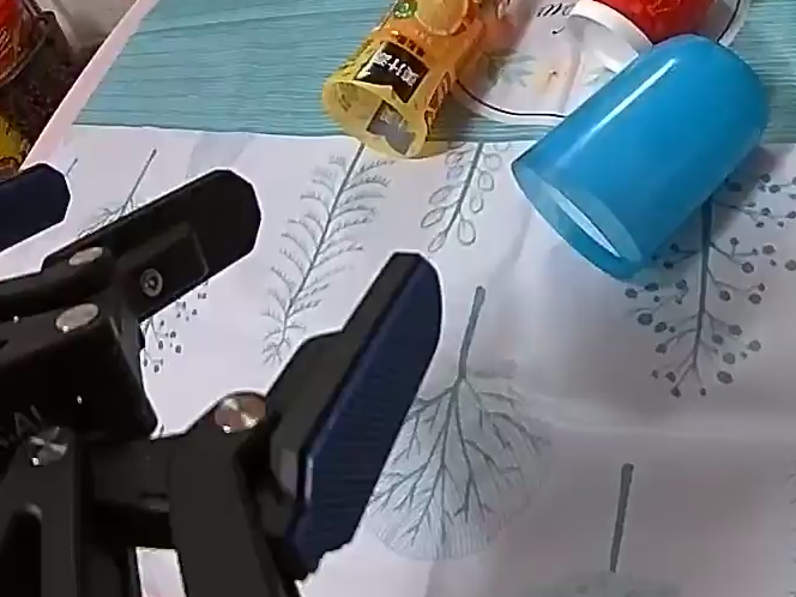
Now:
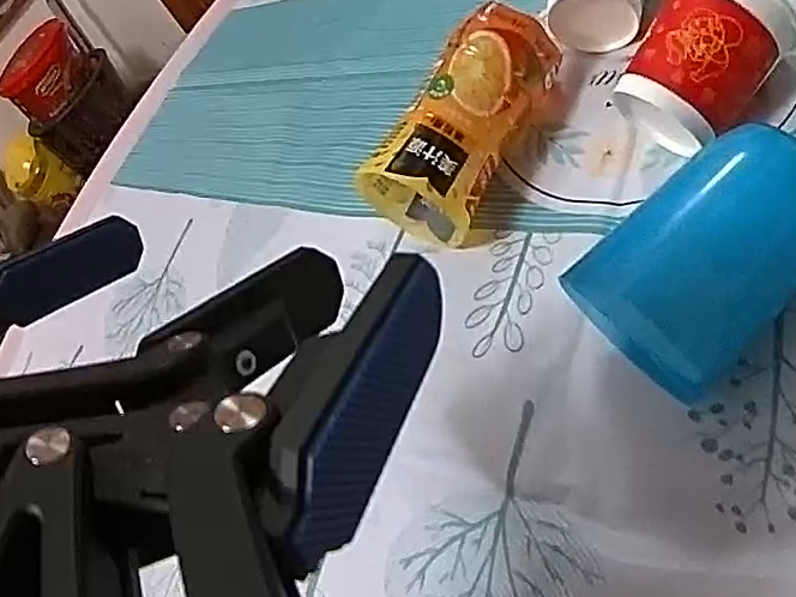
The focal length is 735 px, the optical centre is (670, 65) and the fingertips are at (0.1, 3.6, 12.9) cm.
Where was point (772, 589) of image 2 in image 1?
[705, 449]
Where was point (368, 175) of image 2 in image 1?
[336, 86]
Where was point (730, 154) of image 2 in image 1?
[665, 59]
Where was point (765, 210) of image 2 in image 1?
[695, 113]
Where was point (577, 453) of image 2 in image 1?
[524, 332]
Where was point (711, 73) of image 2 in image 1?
[665, 8]
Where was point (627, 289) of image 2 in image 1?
[571, 171]
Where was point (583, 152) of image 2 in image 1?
[530, 74]
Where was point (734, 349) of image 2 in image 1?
[665, 235]
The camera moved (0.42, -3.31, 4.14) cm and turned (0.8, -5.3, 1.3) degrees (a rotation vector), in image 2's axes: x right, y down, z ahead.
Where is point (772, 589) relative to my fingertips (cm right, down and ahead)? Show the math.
Match in image 1: (705, 449)
Lens distortion: too large to triangulate
Depth by eye ≈ 20.3 cm
Right of the camera ≈ 3.5 cm
Down from the camera ≈ 17.9 cm
Offset = (right, down, depth) - fingertips = (3.5, 17.9, 20.3) - (0.1, 3.6, 12.9) = (3.4, 14.3, 7.4) cm
Between the fingers? no
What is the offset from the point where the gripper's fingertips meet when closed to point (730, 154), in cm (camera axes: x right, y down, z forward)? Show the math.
Match in image 1: (665, 59)
Lens distortion: small
Without the rotation = (665, 59) rotated by (-0.8, 5.3, -1.3) degrees = (733, 69)
Parallax in y = 69 - 154 = -85 px
Pixels from centre = 69 - 65 = 4 px
Depth = (focal length * move down - pixels from centre * move ahead) / parallax = (735 * (-3.31) - 4 * 4.14) / (-85) = (-2432.85 - 16.56) / (-85) = -2449.41 / (-85) = 28.8 cm
Right of the camera = (x - centre x) * depth / focal length = (730 - 670) * 28.8 / 735 = 2.4 cm
Down from the camera = (y - centre y) * depth / focal length = (154 - 65) * 28.8 / 735 = 3.5 cm
Offset = (right, down, depth) - fingertips = (2.4, 3.5, 28.8) - (0.1, 3.6, 12.9) = (2.3, -0.1, 15.9) cm
Between the fingers? no
